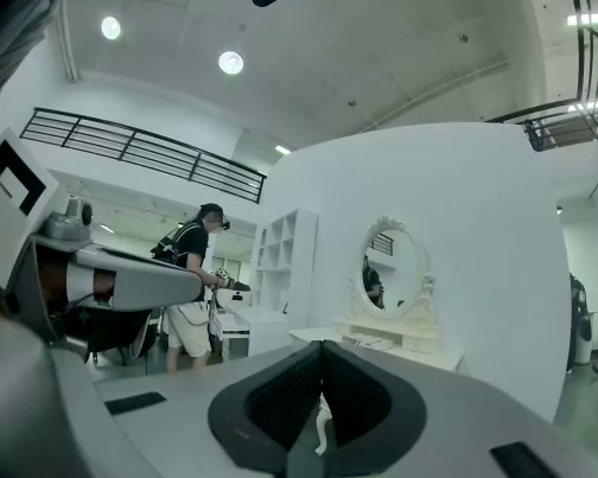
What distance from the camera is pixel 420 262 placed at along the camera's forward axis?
3.015 feet

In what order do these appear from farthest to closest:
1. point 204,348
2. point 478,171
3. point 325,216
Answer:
point 325,216 > point 204,348 > point 478,171

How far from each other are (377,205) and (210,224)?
54.50 inches

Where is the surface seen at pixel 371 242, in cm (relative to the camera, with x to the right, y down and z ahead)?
(56.1, 2.3, 130.7)

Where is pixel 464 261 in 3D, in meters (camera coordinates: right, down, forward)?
(0.891, 0.110, 0.727)

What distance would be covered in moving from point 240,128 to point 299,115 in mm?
1656

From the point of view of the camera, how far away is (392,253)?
1.15 m

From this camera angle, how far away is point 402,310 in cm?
92.0

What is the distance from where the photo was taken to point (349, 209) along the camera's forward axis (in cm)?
160.6

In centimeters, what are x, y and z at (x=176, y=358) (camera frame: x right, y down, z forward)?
(-104.3, 94.9, 117.5)

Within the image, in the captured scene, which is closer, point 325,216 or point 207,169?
point 325,216

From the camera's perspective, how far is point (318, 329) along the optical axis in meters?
1.24

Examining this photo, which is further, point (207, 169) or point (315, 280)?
point (207, 169)

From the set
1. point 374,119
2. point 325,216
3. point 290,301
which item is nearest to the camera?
point 290,301

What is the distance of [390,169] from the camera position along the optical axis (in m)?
1.31

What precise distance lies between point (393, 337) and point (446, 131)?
1.48m

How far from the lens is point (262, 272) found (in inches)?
90.12

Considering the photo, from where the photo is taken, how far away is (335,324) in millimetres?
1207

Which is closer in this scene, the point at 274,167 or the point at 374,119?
the point at 274,167

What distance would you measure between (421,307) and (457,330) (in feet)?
0.77

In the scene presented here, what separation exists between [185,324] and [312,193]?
188.5cm

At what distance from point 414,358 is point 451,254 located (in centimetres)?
61.3

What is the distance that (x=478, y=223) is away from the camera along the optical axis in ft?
2.30
